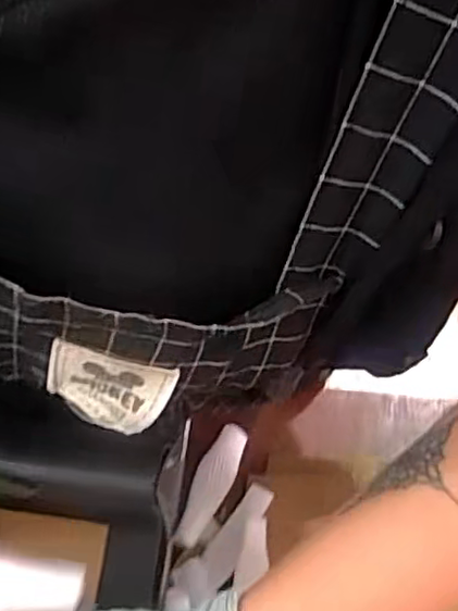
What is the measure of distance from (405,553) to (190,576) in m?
0.21

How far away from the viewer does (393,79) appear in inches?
7.29

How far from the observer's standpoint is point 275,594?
0.28 m

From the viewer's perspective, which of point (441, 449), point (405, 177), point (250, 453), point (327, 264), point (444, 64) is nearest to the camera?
point (444, 64)

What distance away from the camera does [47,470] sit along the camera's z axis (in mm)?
307

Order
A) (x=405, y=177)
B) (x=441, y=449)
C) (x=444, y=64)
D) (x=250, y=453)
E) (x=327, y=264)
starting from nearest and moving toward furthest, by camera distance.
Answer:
(x=444, y=64), (x=405, y=177), (x=327, y=264), (x=441, y=449), (x=250, y=453)

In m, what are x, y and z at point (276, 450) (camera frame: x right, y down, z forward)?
(0.034, 0.105, 0.491)

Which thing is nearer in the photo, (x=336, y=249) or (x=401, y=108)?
(x=401, y=108)

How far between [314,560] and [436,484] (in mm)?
59

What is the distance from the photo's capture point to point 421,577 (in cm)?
26.6

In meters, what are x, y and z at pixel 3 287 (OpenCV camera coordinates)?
(-0.065, -0.005, 0.205)

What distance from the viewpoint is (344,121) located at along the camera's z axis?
0.629ft

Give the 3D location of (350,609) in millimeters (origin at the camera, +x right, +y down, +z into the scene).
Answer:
(49, 122, 266)

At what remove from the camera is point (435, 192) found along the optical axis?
199 mm

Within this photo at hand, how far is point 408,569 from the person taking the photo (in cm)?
26.7

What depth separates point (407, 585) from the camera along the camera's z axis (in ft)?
0.87

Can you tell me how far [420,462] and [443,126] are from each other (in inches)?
6.02

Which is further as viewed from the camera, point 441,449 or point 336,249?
point 441,449

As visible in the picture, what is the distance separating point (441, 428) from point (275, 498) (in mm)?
195

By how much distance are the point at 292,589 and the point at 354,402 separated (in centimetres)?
26.5

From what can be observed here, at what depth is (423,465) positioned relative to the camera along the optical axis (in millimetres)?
286

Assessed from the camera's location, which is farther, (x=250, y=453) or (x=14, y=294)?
(x=250, y=453)

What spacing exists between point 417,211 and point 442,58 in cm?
4.1
